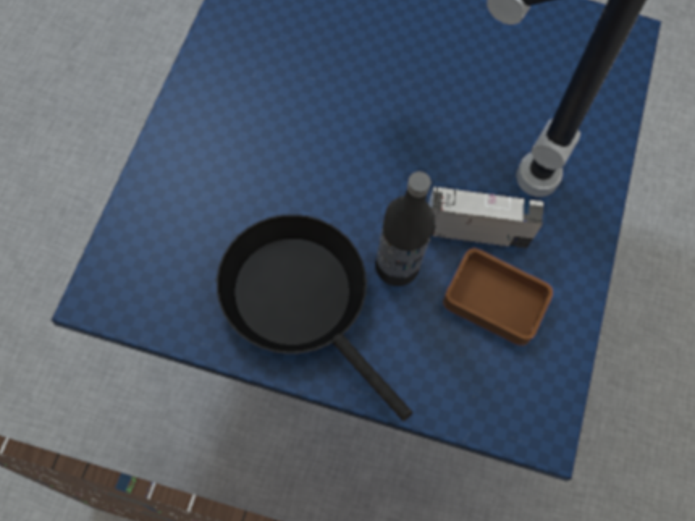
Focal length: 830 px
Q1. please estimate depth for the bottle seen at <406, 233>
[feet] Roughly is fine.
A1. 4 feet

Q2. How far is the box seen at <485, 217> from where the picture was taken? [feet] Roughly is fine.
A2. 4 feet

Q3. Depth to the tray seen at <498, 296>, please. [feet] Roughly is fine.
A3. 5 feet

